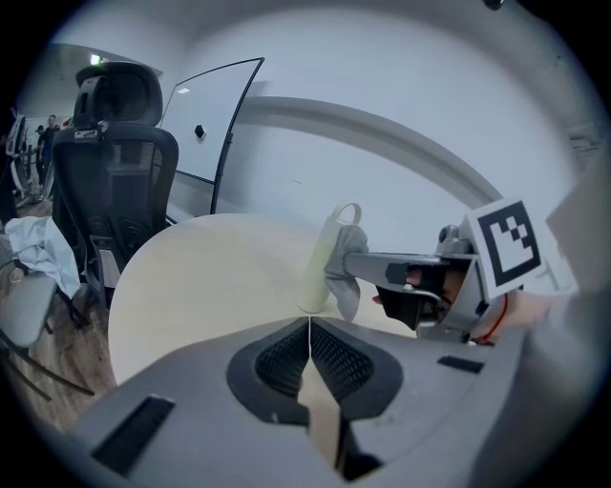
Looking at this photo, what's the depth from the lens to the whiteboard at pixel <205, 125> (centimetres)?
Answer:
68.4 cm
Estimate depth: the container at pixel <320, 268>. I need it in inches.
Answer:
9.0 in
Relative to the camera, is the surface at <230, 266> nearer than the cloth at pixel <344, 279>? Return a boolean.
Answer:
False
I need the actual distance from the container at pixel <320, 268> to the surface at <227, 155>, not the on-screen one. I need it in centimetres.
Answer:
130.2 cm
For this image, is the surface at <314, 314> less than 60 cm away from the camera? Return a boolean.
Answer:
True
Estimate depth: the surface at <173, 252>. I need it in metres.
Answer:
0.256 m
